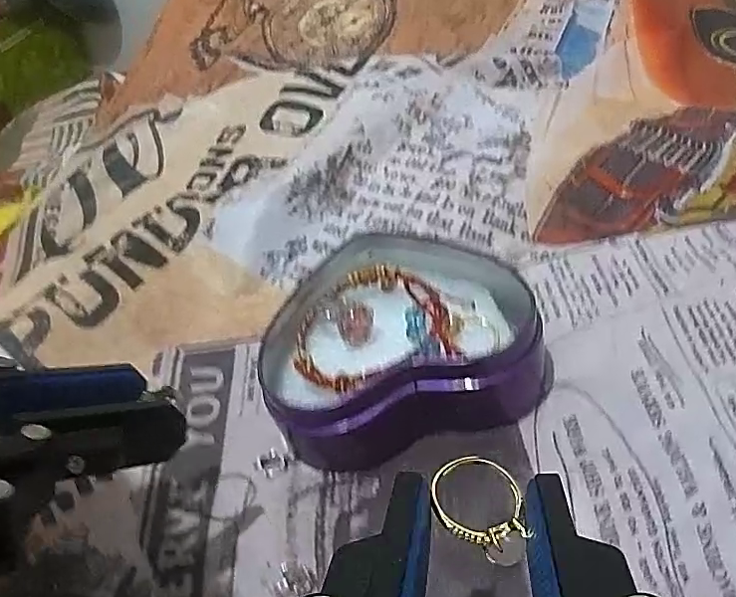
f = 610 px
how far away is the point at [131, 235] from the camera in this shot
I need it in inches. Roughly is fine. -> It's roughly 13 in from the lens.
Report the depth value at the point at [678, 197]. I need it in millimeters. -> 292 mm from the camera.
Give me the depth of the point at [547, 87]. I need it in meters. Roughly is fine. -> It's about 0.48 m away.
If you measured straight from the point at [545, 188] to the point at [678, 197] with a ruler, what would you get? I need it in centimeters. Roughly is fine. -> My estimate is 7 cm.
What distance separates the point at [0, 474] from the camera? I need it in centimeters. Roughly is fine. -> The depth is 11 cm.
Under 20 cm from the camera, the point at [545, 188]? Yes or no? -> No
